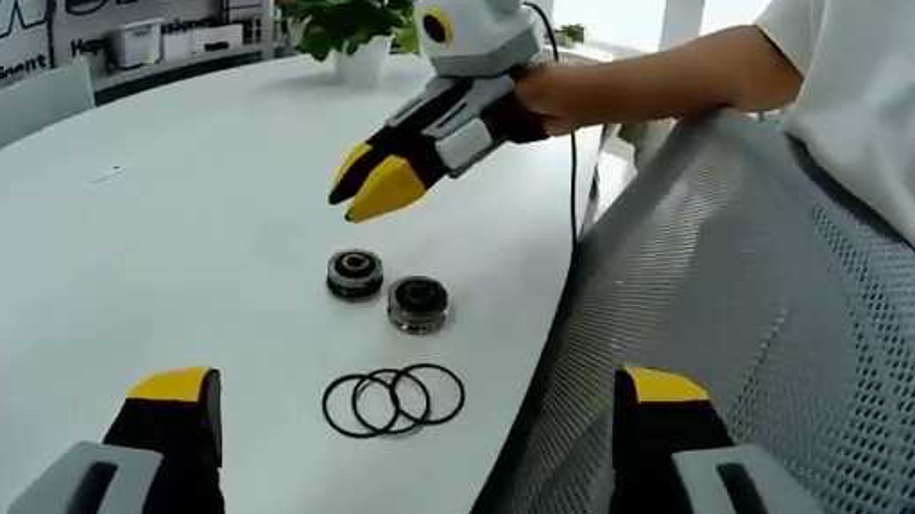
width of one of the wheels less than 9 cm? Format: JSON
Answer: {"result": true}
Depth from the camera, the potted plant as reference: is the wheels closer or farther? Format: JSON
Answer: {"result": "closer"}
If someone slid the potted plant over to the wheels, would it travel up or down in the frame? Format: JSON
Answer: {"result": "down"}
